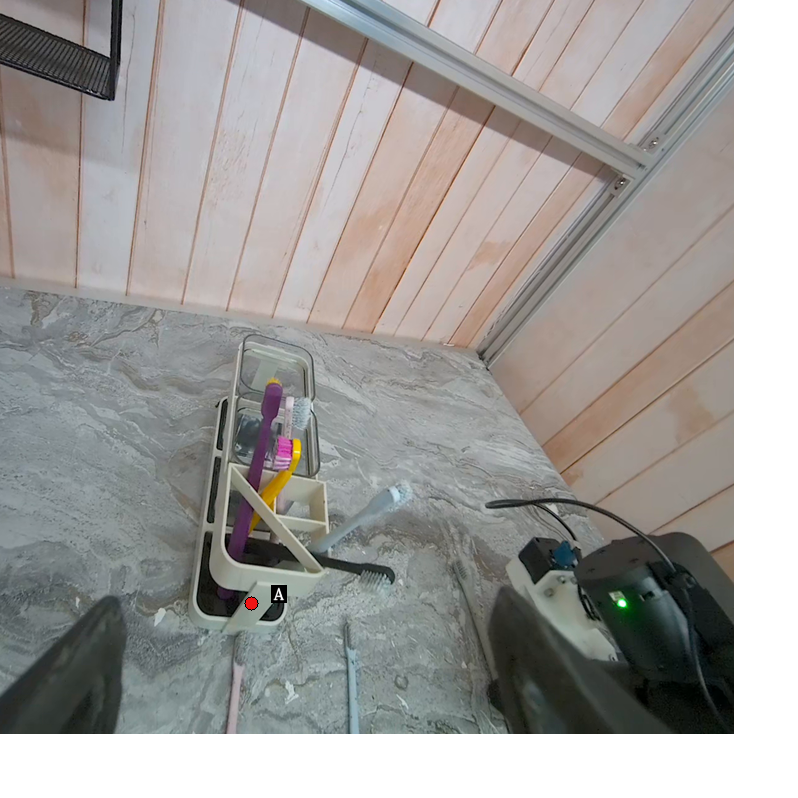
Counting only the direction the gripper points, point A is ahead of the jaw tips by 132 millimetres.
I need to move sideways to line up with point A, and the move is 40 millimetres left.
